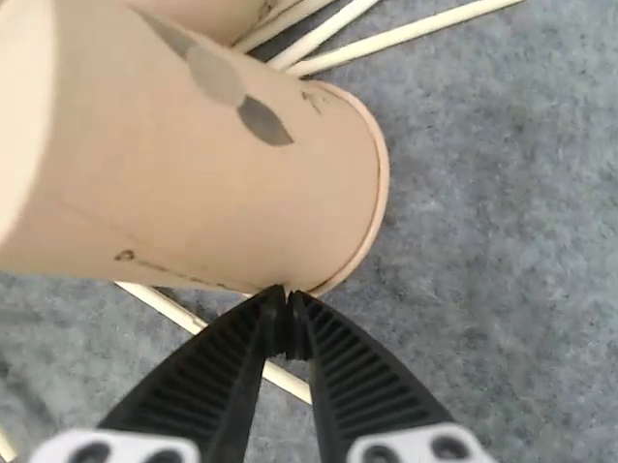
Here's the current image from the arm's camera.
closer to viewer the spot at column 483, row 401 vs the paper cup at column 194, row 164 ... paper cup at column 194, row 164
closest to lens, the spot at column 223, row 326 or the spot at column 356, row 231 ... spot at column 223, row 326
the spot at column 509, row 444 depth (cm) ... 16.7
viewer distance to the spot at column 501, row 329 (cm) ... 17.2
